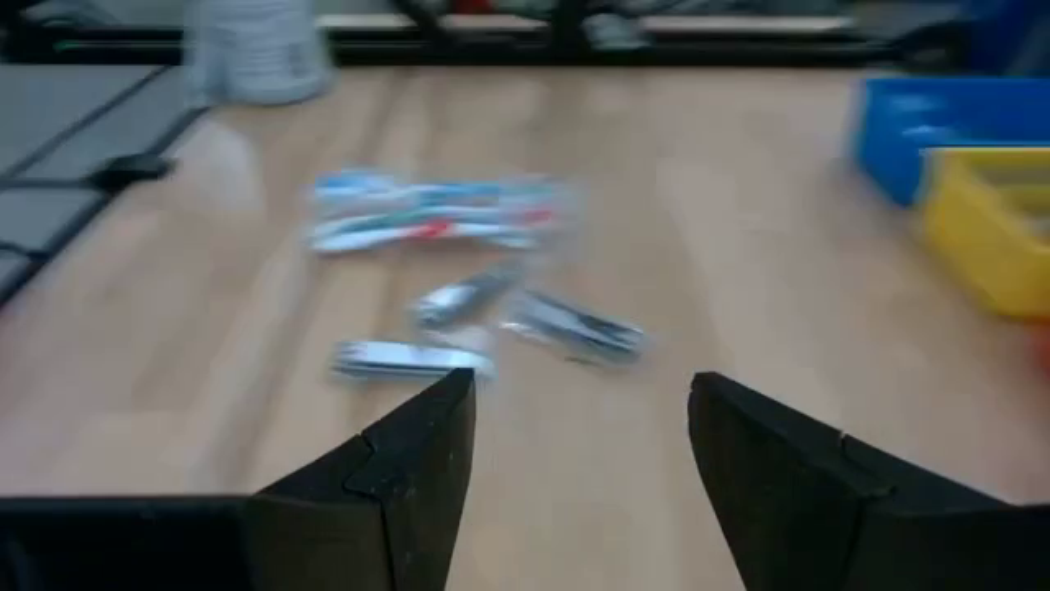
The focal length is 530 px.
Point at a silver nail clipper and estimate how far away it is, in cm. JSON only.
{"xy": [366, 358], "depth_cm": 27.1}
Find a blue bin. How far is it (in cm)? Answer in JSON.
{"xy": [957, 123], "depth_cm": 44.2}
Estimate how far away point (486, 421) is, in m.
0.26
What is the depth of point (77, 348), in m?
0.28
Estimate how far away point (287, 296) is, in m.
0.32
